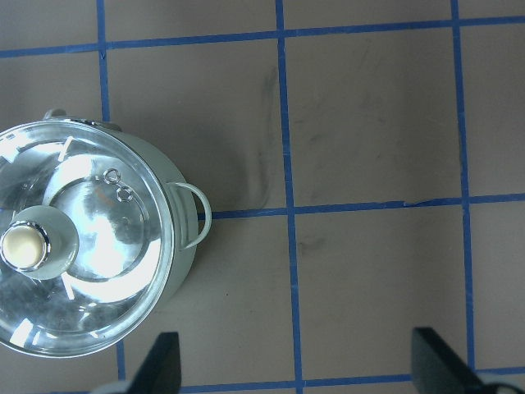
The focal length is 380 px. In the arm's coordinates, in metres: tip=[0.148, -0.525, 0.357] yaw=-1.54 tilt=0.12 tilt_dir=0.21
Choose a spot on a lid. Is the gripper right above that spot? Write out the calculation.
Lid: at (86, 226)
Where the gripper would land: (280, 245)
Error right in the image ≈ -0.220 m
Error up in the image ≈ 0.034 m
Image right, in the arm's axes = (cos(yaw), sin(yaw)) = (cos(-1.54), sin(-1.54)) = (0.031, -1.000)
Image up, in the arm's axes = (-sin(yaw), cos(yaw)) = (1.000, 0.031)
Move = error right × image right + error up × image up = -0.220 × (0.031, -1.000) + 0.034 × (1.000, 0.031) = (0.027, 0.221) m
New position = tip + move = (0.148, -0.525) + (0.027, 0.221) = (0.175, -0.304) m
Length of the move = √(0.027² + 0.221²) = 0.223 m
Lined up (within 0.02 m)? 0.223 ≥ 0.02, so no
